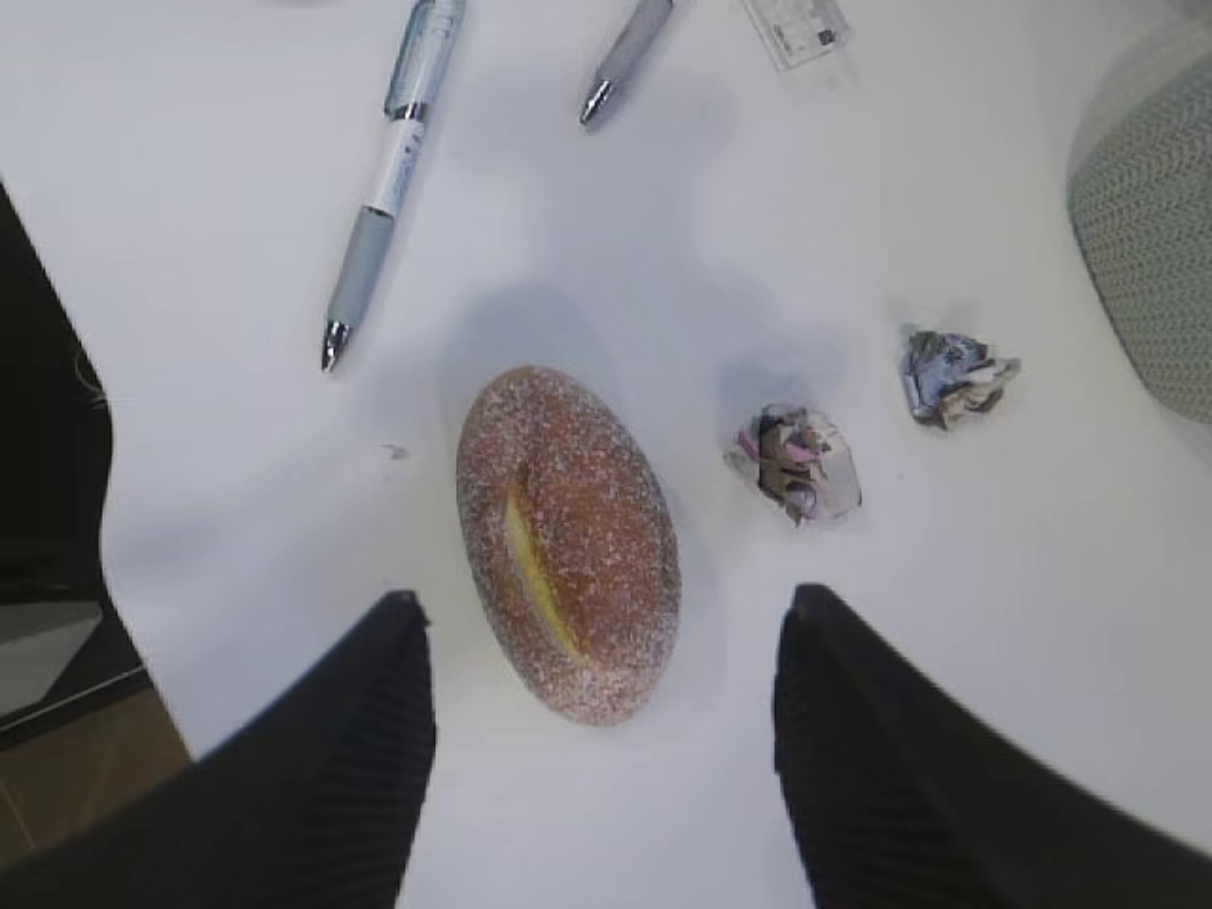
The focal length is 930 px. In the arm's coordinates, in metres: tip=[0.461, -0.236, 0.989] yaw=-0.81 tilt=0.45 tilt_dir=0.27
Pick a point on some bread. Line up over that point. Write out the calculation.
Bread: at (570, 540)
Going straight down, the gripper lands at: (473, 489)
Error right in the image ≈ 0.026 m
Error up in the image ≈ -0.014 m
Image right, in the arm's axes = (cos(yaw), sin(yaw)) = (cos(-0.81), sin(-0.81)) = (0.689, -0.724)
Image up, in the arm's axes = (-sin(yaw), cos(yaw)) = (0.724, 0.689)
Move = error right * image right + error up * image up = 0.026 * (0.689, -0.724) + (-0.014) * (0.724, 0.689) = (0.008, -0.028) m
New position = tip + move = (0.461, -0.236) + (0.008, -0.028) = (0.469, -0.264) m
Length of the move = sqrt(0.008^2 + (-0.028)^2) = 0.029 m
Lined up before moving (within 0.02 m)? 0.029 >= 0.02, so no
